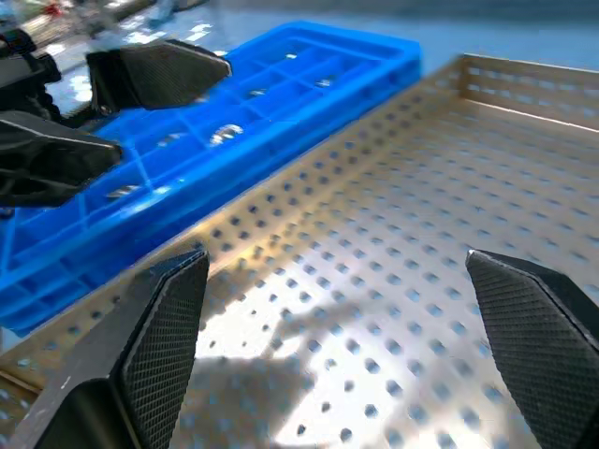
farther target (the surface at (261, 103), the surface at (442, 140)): The surface at (261, 103)
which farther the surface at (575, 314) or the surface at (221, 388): The surface at (221, 388)
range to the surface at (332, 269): 22.6 cm
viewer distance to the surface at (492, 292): 9.1 cm
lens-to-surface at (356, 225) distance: 24.6 cm
